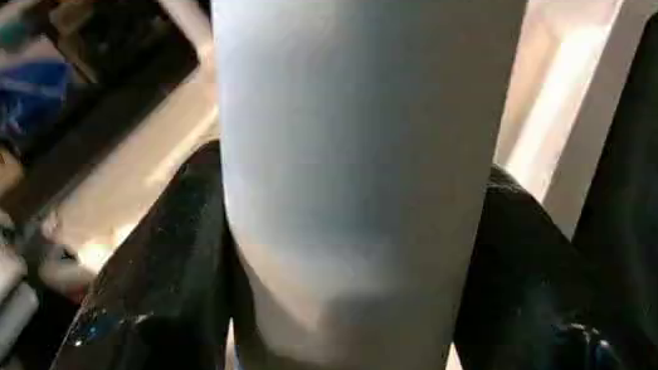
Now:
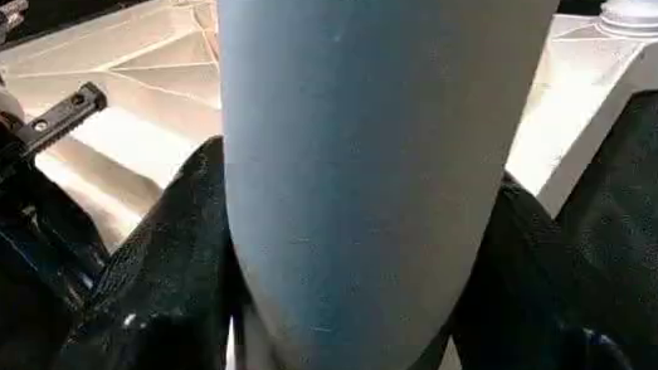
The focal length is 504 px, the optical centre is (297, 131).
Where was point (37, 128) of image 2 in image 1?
hidden
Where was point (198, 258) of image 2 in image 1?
on the gripper
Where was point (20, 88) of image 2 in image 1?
[104, 212]
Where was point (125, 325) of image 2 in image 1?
on the gripper
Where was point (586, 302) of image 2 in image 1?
on the gripper
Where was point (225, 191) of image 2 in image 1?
on the gripper
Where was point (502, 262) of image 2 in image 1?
on the gripper
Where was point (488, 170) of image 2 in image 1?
on the gripper
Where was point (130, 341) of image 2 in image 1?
on the gripper
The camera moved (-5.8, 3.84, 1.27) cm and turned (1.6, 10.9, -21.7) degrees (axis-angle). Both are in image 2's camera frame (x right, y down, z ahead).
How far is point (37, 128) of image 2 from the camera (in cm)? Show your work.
In image 1: hidden, so can't triangulate
Depth ≈ 21.9 cm
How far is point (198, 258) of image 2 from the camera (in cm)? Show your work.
In image 1: it moves with the camera, so can't triangulate
Depth ≈ 6.0 cm
